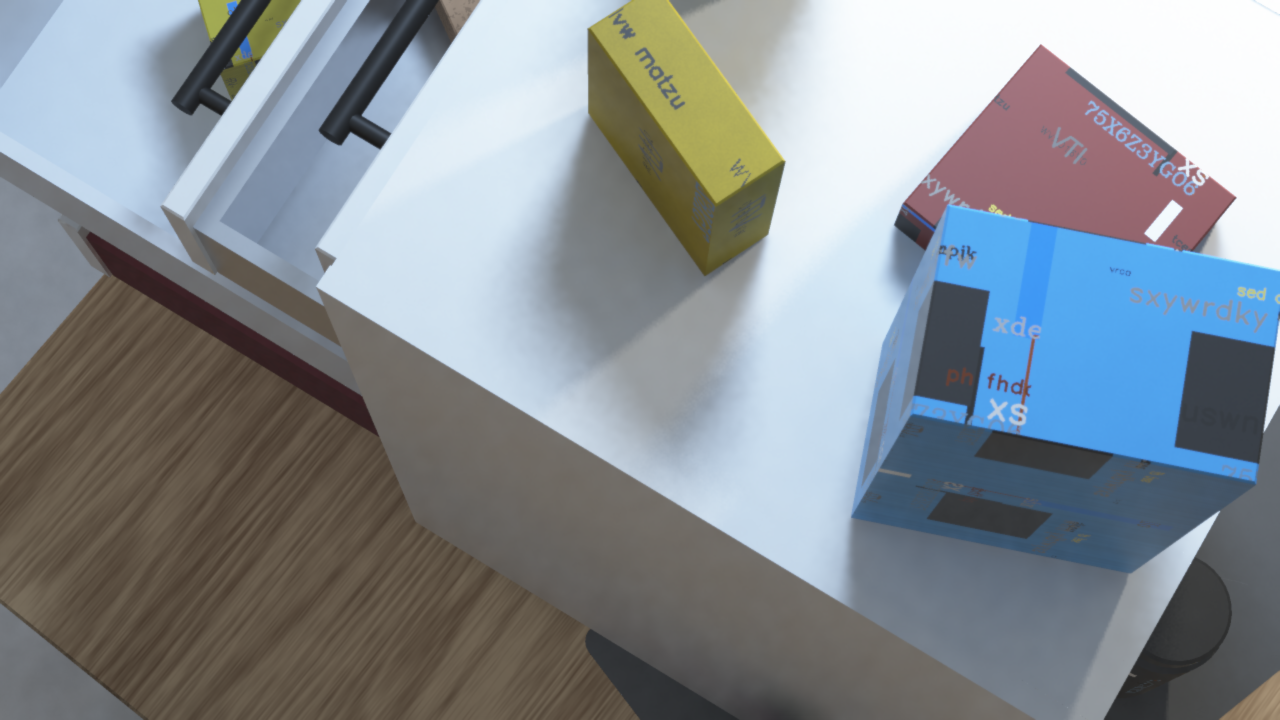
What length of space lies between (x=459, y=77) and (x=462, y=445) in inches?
7.31

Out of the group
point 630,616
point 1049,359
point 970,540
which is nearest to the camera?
point 1049,359

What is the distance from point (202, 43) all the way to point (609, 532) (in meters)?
0.367

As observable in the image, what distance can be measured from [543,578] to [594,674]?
102mm

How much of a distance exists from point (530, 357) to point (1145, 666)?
0.484m

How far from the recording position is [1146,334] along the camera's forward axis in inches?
28.07

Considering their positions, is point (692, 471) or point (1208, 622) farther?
point (1208, 622)

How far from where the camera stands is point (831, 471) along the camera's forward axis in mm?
877

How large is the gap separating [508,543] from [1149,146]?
46.5 cm

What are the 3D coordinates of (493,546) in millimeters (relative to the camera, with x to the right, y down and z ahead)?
(-76, 97, 1277)

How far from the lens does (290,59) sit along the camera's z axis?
102.6 centimetres

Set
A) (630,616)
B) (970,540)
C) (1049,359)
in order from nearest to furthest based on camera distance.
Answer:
(1049,359), (970,540), (630,616)

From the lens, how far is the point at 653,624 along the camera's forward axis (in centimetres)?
119.9

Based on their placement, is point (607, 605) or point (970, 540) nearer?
point (970, 540)

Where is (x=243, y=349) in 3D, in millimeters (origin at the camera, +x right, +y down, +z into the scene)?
(-205, -5, 1268)

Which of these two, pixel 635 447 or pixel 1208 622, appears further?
pixel 1208 622

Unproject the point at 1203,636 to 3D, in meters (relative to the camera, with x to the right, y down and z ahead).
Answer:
(0.280, 0.138, 1.221)

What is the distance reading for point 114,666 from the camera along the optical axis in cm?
135.4

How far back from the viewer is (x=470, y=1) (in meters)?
1.084

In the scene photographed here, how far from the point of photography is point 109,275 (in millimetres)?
1289

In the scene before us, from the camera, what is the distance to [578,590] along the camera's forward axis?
1243 mm

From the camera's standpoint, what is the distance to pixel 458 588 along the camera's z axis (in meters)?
1.368

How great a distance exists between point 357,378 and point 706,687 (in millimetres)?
359
